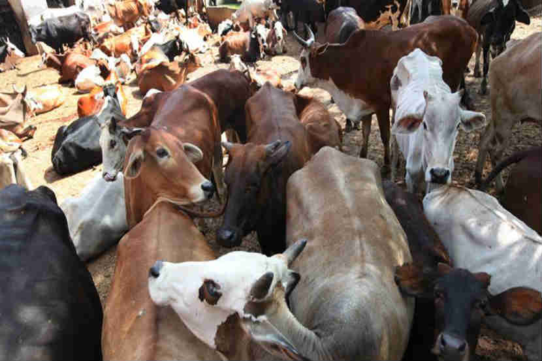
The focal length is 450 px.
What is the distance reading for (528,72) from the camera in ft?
17.6

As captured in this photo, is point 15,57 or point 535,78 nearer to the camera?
point 535,78

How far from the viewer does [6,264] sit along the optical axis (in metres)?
3.68

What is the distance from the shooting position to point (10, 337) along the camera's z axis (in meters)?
3.21

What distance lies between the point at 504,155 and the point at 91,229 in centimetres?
602

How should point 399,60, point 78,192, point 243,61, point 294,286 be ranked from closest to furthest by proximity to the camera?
point 294,286, point 399,60, point 78,192, point 243,61

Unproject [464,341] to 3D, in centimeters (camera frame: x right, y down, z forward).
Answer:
(116, 96, 272)

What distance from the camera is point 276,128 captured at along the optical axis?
5176 mm

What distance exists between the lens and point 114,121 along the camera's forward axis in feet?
21.0

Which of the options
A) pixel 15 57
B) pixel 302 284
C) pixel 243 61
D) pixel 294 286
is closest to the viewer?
pixel 294 286

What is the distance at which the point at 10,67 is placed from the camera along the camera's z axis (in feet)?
58.6

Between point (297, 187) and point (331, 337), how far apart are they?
1737 mm

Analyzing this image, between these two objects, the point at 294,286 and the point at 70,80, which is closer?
the point at 294,286

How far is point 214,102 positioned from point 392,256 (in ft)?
12.8

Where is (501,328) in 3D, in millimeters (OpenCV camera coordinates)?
(1626, 1040, 3203)

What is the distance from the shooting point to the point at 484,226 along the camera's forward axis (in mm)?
3689

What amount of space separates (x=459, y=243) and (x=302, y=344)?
190 centimetres

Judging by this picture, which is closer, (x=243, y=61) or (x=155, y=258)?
(x=155, y=258)

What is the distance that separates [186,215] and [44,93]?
10.2 metres

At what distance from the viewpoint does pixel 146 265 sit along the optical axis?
11.0 ft

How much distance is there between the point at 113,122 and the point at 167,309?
401cm

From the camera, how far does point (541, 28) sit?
11516mm

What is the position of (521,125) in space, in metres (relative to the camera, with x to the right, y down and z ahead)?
(4.18, -0.92, 7.59)
